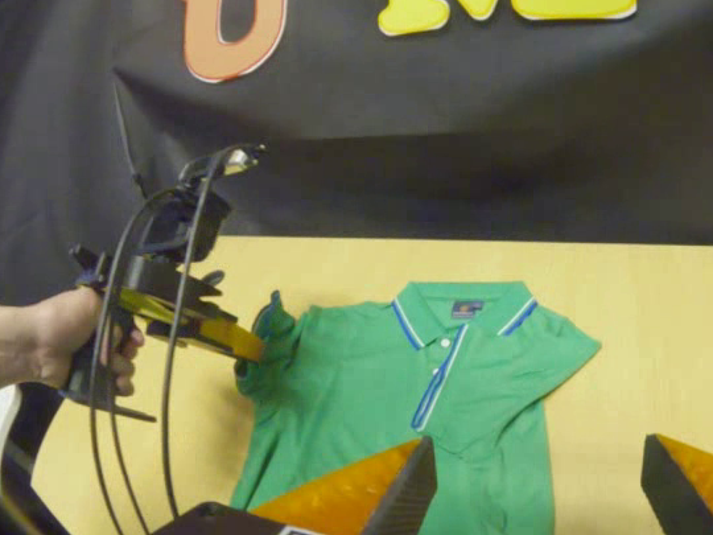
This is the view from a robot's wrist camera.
How far is the raised sleeve at (271, 338) from me, looking through this camera? Use centimetres. Leave out the unit.
50

Compared with the shirt at (495, 390), is the black cloth wall at (613, 147) closer to the camera? (Y/N)
N.

From this vantage point, how far off is the surface at (328, 68)? Use centimetres. Leave out the unit.
60

